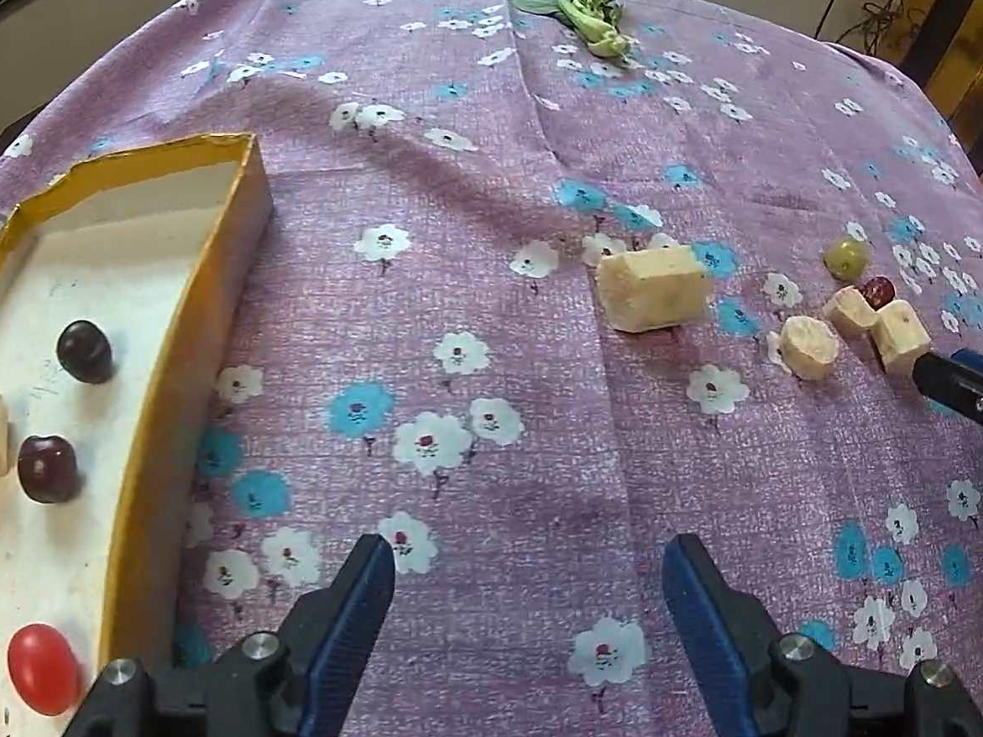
> Looking at the picture, what's the actual width of the beige cut chunk near [657, 287]? Reply in plain English.
Somewhere near 31 millimeters.
> How much distance separates the camera from the pale rectangular fruit chunk near [900, 337]? Reply in plain English.
Roughly 207 millimeters.
